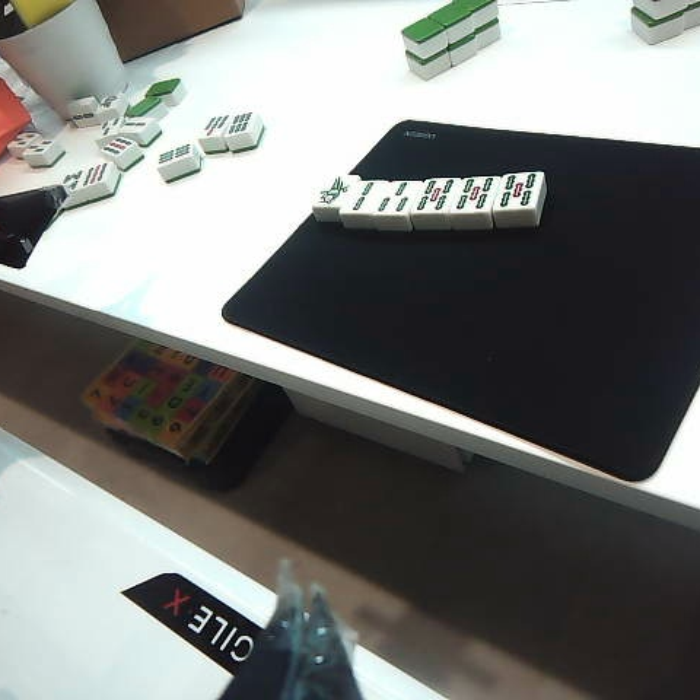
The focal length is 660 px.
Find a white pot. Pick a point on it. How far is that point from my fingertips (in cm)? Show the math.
Where the fingertips would meet: pixel (303, 606), depth ~ 9.6 cm
White pot: pixel (67, 57), depth ~ 90.4 cm
Forward = object depth - fingertip depth = 90.4 - 9.6 = 80.8 cm
Right of the fingertips ~ -39.5 cm
Down from the fingertips ~ -43.1 cm
Distance = sqrt(forward**2 + right**2 + down**2) = sqrt(80.8**2 + (-39.5)**2 + (-43.1)**2) = 99.7 cm
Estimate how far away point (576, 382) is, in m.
0.407
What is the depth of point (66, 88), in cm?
93.2
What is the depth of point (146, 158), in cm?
81.2
